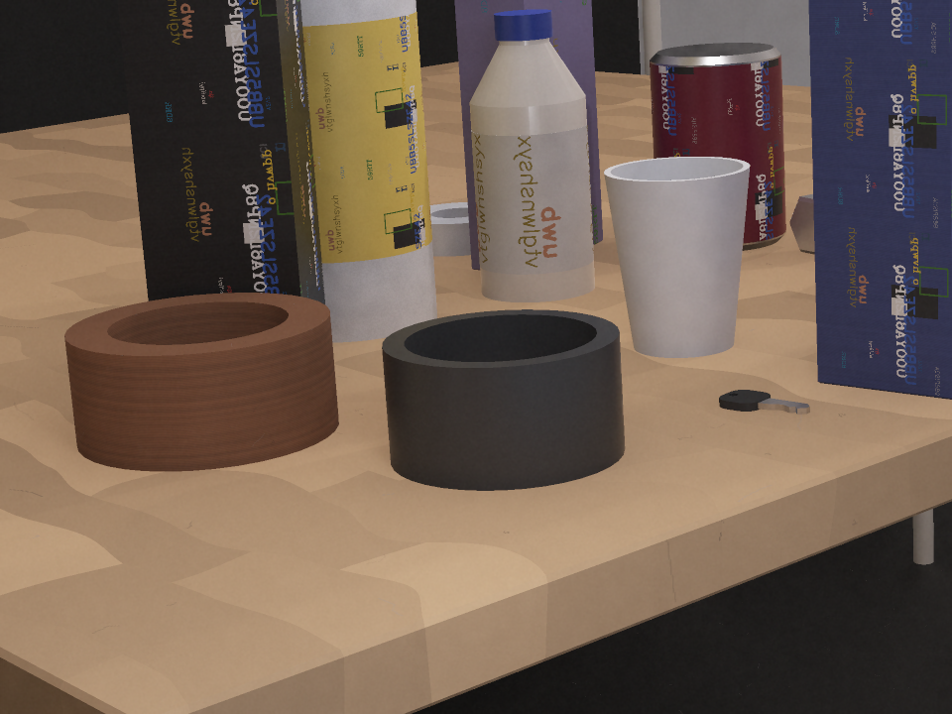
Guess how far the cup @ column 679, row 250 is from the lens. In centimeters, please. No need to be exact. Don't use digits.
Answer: ninety-six centimetres
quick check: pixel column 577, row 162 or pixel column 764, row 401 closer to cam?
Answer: pixel column 764, row 401
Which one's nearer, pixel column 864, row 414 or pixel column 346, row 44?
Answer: pixel column 864, row 414
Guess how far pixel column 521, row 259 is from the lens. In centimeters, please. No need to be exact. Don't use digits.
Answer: one hundred eleven centimetres
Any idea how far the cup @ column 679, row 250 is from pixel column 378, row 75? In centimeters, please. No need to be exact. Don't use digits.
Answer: eighteen centimetres
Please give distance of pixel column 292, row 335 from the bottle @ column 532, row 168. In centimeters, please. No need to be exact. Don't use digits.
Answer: twenty-seven centimetres
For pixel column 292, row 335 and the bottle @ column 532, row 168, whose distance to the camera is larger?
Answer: the bottle @ column 532, row 168
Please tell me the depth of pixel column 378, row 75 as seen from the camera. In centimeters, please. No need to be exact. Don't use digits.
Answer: one hundred three centimetres
